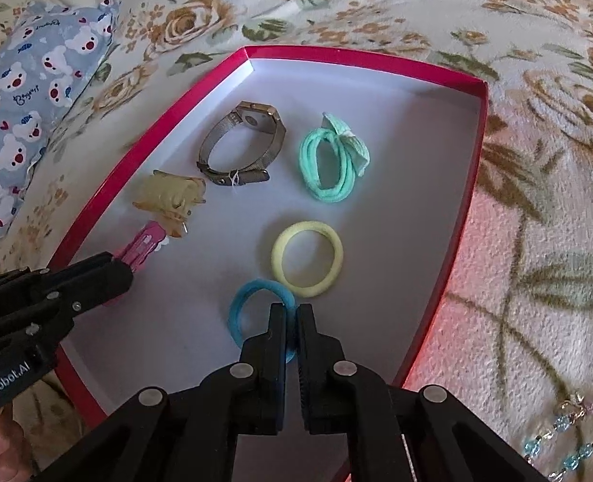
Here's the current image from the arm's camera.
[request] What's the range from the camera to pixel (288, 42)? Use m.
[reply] 0.275 metres.
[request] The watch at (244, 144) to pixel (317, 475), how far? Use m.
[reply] 0.199 metres.
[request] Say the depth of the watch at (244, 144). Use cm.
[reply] 19.6 centimetres.
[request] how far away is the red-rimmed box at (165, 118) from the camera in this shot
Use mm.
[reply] 199 millimetres.
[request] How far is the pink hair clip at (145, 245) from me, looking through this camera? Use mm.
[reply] 157 millimetres.
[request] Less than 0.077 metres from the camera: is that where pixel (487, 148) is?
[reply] No.
